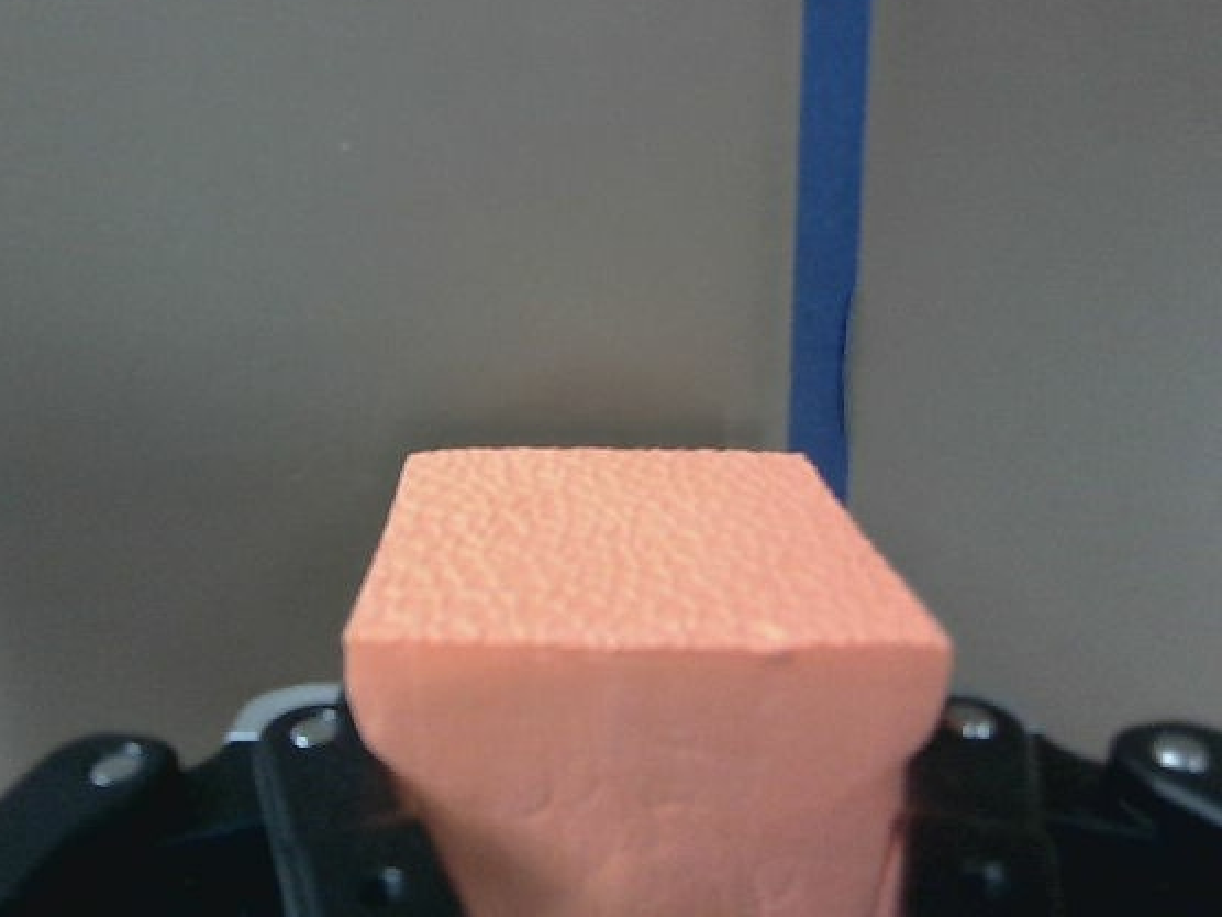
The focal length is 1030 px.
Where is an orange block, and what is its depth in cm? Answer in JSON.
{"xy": [647, 685], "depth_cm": 10.3}
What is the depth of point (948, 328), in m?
0.158
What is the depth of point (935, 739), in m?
0.106
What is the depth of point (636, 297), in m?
0.156
